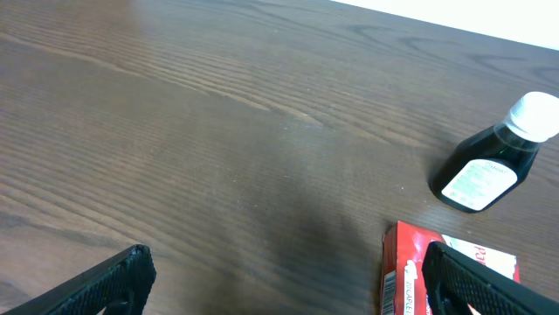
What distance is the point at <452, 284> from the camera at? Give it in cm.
The camera is 6.7 centimetres from the point at <452, 284>.
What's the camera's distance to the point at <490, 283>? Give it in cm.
Around 6.2 centimetres.
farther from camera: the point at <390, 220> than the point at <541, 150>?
nope
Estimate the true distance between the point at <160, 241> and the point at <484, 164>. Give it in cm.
Approximately 25.7 centimetres.
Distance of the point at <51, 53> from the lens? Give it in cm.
About 35.1 centimetres.
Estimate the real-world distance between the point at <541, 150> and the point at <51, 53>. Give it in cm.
That's roughly 60.0 centimetres.
